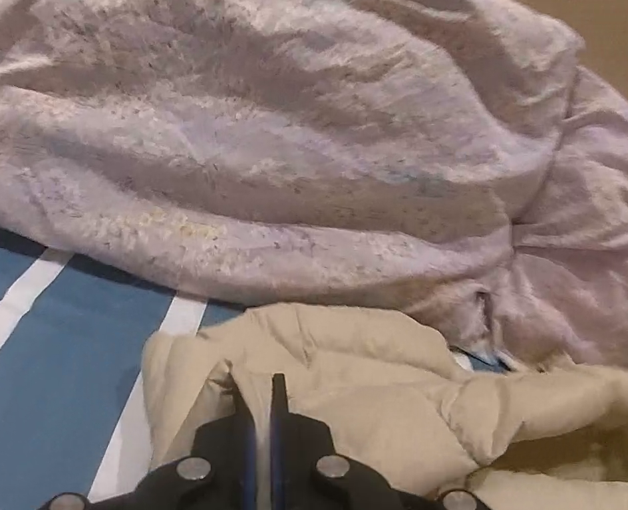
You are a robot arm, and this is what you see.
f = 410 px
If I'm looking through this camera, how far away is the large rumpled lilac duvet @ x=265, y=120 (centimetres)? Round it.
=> Its depth is about 31 centimetres.
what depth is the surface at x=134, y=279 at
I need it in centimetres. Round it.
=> I'd say 33 centimetres.
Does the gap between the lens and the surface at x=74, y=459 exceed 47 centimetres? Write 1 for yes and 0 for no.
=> 0
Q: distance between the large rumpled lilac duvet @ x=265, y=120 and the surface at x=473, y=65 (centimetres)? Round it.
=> Around 19 centimetres, point to point.
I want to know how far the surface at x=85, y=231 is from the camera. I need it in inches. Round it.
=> Its depth is about 12 inches.
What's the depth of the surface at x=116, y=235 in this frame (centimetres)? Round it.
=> Around 30 centimetres.
